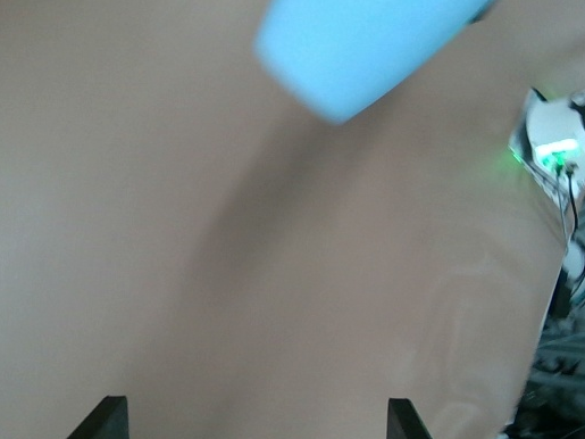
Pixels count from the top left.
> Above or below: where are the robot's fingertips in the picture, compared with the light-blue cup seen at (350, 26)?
In the picture, the robot's fingertips are below the light-blue cup seen at (350, 26).
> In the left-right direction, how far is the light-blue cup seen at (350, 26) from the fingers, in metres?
Something like 0.034 metres right.
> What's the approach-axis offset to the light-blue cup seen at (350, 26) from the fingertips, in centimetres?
About 1.4 centimetres along the axis.
